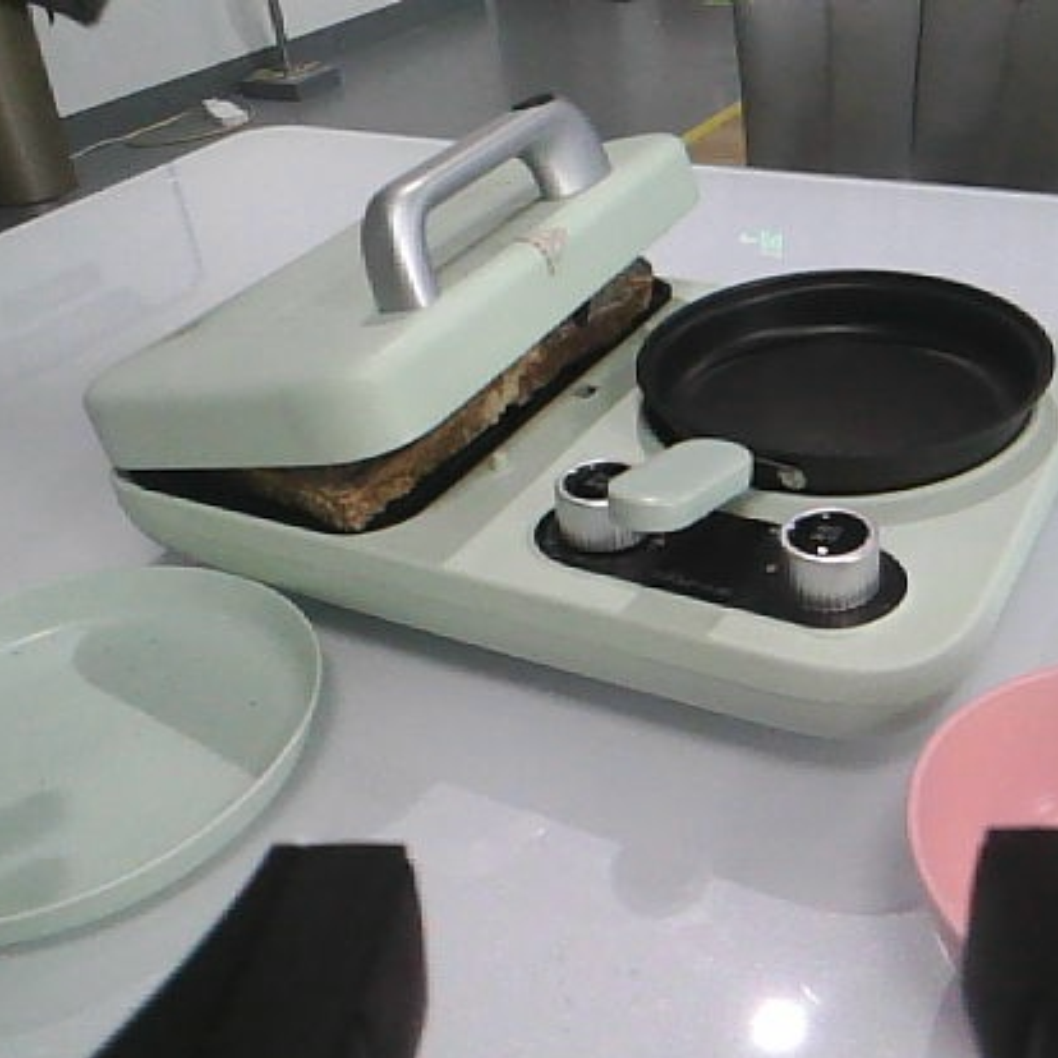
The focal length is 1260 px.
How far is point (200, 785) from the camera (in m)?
0.437
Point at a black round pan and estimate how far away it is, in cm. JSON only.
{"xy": [862, 382], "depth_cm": 52.9}
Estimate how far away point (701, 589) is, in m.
0.414
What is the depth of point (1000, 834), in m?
0.106
